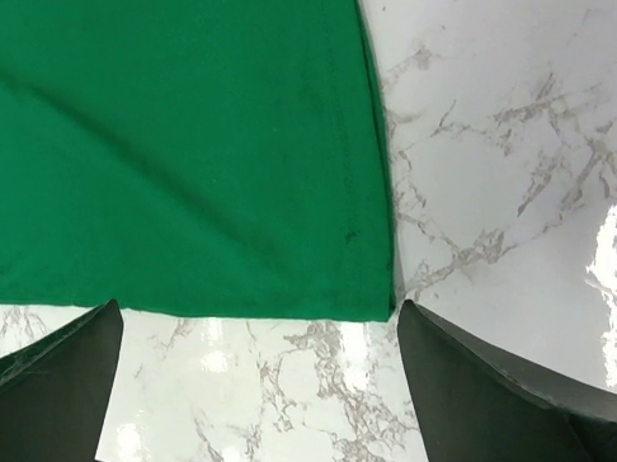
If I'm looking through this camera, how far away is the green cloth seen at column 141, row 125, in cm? approximately 28.5cm
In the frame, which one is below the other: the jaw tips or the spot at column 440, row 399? the spot at column 440, row 399
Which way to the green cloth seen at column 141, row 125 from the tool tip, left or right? left
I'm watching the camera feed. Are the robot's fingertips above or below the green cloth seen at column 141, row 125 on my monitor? below
